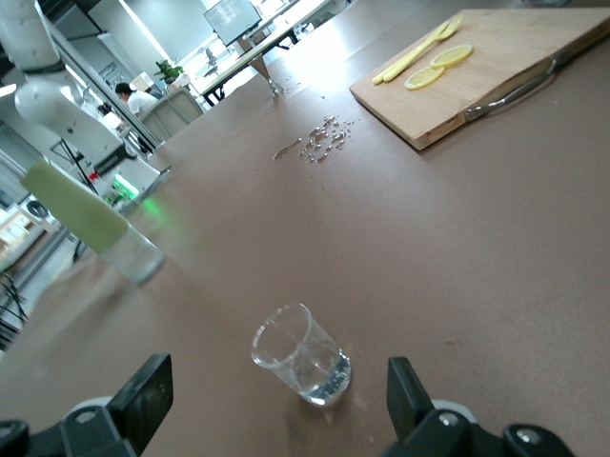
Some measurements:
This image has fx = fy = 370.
**Question:** Find the cup in the image. Is the wooden cutting board at column 516, row 42 to the right or left of it? Format: JSON
**Answer:** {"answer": "right"}

**Question:** In terms of width, is the cup larger than 6.4 centimetres? Format: JSON
**Answer:** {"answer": false}

**Question:** Looking at the cup, would the wooden cutting board at column 516, row 42 have to come closer to the camera or go farther from it to end up there? Format: JSON
**Answer:** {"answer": "closer"}

**Question:** To get to the wooden cutting board at column 516, row 42, what vertical direction in the photo does the cup need to move in? Format: JSON
**Answer:** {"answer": "up"}

